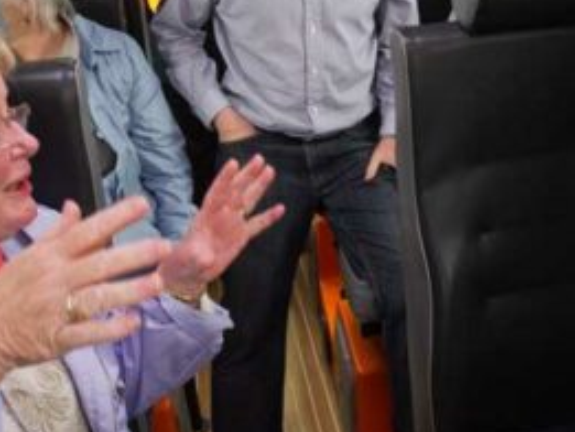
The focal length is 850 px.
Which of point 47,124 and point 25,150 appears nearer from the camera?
point 25,150

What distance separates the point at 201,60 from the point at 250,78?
0.52ft

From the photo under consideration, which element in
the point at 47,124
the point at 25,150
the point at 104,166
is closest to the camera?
the point at 25,150

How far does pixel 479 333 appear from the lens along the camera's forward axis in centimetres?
166

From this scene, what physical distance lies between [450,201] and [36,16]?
4.30 feet

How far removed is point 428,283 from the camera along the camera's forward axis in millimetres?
1605

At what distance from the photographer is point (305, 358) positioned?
3.44 m

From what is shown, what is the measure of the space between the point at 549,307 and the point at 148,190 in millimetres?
1245

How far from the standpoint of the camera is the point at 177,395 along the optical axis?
208 cm

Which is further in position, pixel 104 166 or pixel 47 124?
pixel 104 166

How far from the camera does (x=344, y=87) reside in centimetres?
230

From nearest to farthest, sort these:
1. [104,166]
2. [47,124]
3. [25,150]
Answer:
[25,150] < [47,124] < [104,166]

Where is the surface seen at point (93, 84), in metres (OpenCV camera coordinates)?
(-0.53, -0.36, 2.38)

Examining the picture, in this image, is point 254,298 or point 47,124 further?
point 254,298

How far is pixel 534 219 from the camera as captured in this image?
5.39 feet

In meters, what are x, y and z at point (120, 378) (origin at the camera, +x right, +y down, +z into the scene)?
(-0.27, 0.26, 1.46)

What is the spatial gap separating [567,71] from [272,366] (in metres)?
1.15

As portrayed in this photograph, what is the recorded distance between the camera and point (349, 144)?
7.57ft

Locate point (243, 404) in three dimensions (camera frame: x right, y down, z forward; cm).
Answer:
(-11, 49, 232)

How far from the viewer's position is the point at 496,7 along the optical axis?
1502mm

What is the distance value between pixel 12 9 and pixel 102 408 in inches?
53.0

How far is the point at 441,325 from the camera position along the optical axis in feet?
5.34

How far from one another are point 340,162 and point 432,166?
2.44ft
